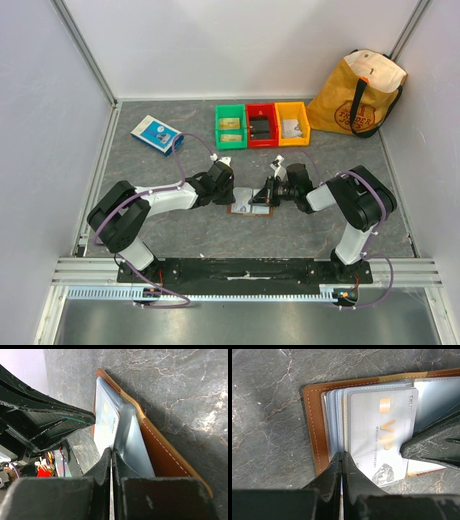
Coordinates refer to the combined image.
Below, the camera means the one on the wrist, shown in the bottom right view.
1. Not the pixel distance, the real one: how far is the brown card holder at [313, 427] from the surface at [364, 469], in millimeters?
57mm
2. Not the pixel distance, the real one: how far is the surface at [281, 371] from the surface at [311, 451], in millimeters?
64mm
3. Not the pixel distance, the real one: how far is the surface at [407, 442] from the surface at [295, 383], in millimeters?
101mm
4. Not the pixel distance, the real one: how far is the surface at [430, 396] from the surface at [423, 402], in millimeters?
7mm
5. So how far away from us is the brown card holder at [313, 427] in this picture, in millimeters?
144mm
